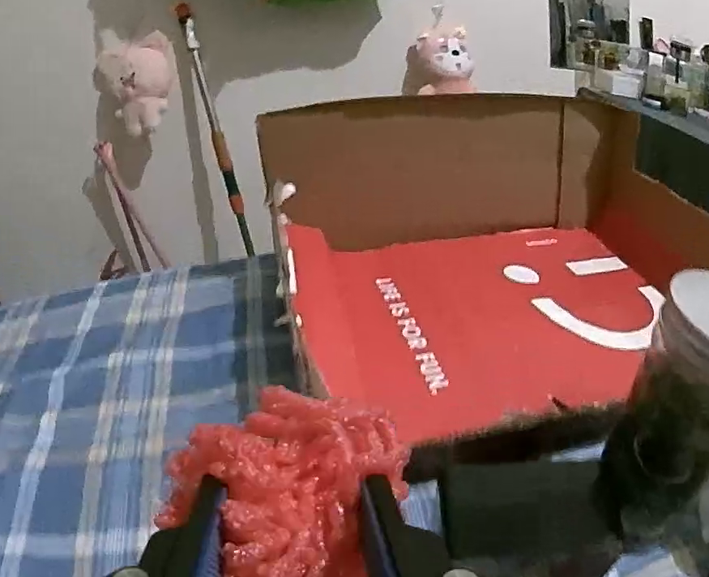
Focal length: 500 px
Work out how far pixel 61,116 is from the camera's viewpoint. (Unit: centimetres) Just the number.
110.3
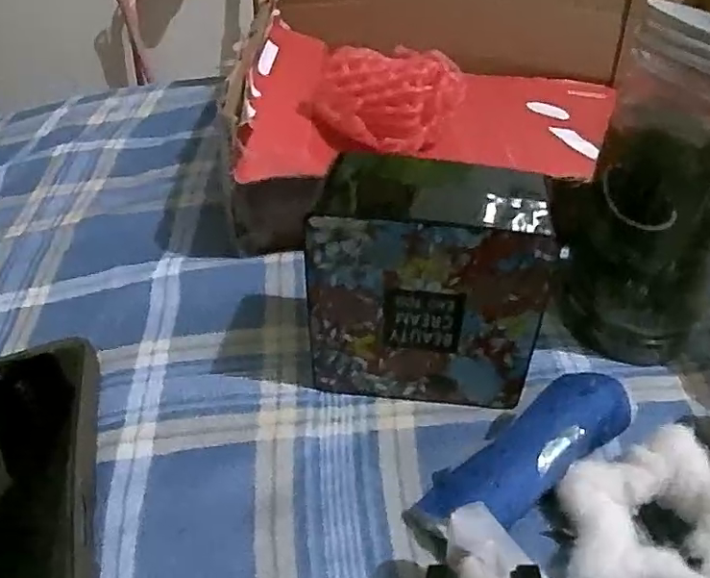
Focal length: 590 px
Work out how far pixel 539,418 is from the camera's viewpoint. (Unit: centimetres) Just the number.
15.8
